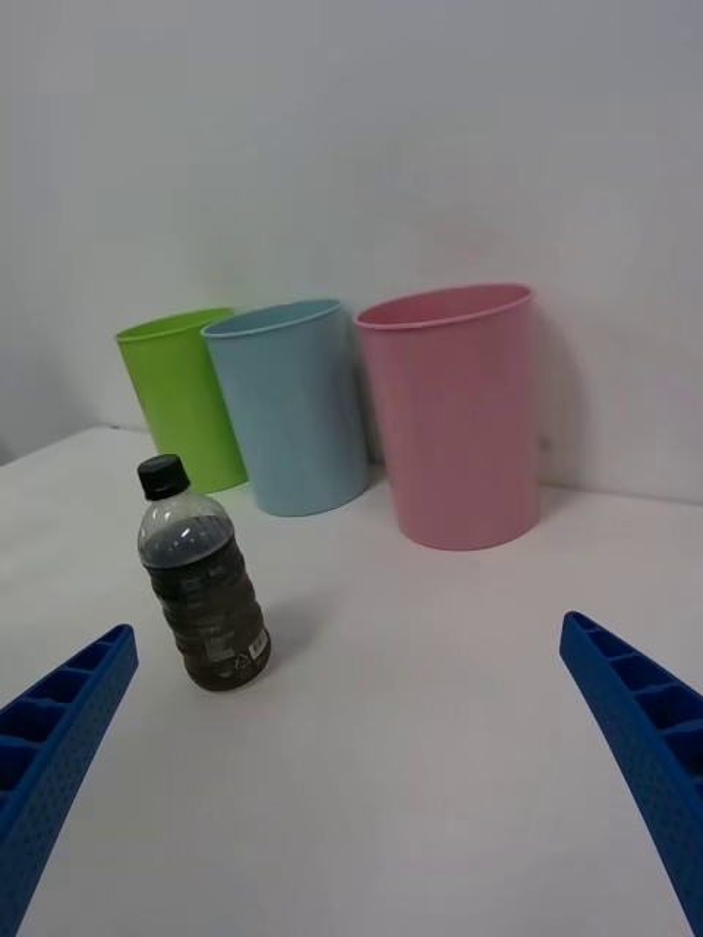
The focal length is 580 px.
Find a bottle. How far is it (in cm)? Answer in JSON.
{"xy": [204, 587], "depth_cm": 40.0}
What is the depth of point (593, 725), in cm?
35.5
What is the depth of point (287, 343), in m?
0.594
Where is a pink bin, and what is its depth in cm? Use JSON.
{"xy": [450, 419], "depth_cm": 50.0}
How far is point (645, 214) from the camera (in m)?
0.476
